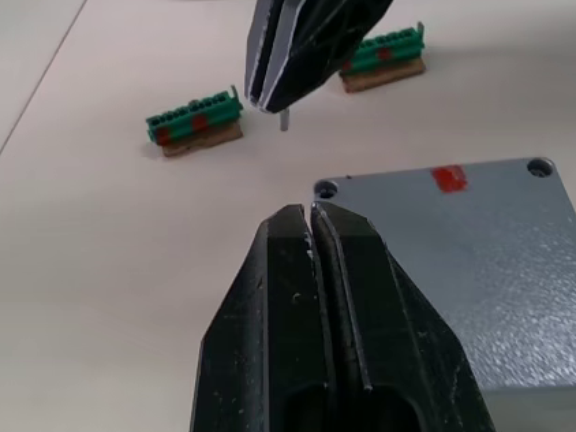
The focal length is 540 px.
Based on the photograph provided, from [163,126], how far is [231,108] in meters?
0.036

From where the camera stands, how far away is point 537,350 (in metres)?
0.144

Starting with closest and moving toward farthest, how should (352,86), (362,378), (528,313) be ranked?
(362,378), (528,313), (352,86)

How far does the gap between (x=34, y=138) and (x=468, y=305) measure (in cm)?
24.8

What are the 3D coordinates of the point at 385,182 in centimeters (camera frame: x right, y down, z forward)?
(3.2, -1.1, 17.8)

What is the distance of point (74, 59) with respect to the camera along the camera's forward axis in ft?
1.075

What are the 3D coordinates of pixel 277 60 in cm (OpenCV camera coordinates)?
(-0.3, -4.3, 14.6)

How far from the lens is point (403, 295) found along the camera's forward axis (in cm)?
7.1

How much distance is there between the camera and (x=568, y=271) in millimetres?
156

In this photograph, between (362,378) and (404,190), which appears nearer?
(362,378)

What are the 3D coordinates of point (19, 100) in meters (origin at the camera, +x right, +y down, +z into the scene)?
(-0.164, -0.070, 0.313)

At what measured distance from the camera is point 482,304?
0.153 m

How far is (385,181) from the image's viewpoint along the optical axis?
0.178 metres

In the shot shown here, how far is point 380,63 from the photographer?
0.278 meters

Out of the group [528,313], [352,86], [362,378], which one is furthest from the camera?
[352,86]

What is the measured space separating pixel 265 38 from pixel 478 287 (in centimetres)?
9.2

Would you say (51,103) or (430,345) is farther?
(51,103)

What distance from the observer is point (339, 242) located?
7.9 cm

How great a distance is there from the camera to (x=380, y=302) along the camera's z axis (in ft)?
0.225

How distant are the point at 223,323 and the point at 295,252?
15 mm

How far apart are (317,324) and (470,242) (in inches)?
4.35

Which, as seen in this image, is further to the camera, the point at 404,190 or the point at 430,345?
the point at 404,190

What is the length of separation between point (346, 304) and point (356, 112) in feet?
0.711
